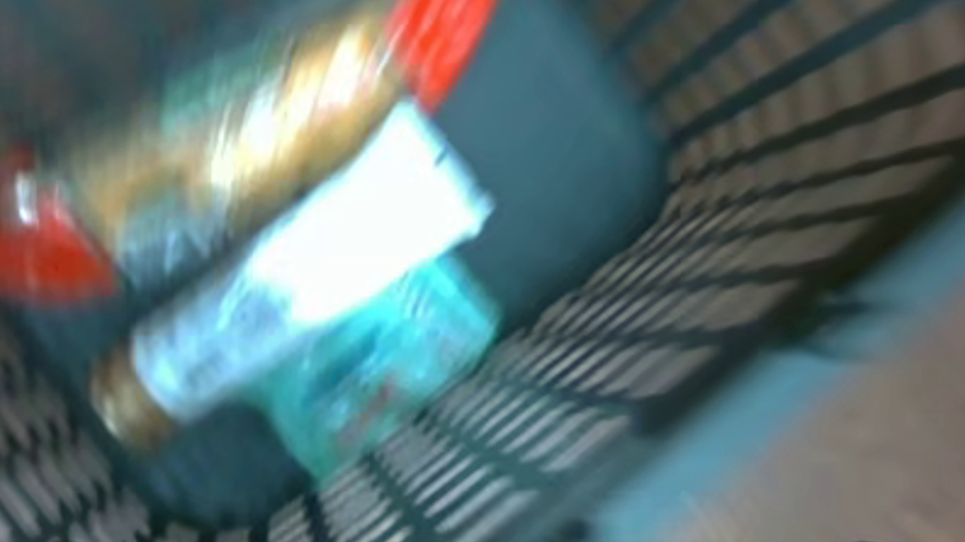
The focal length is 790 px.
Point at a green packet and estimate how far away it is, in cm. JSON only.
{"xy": [346, 390], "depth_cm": 41.3}
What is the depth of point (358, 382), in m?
0.41
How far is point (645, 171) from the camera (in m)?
0.47
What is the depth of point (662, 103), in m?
0.45
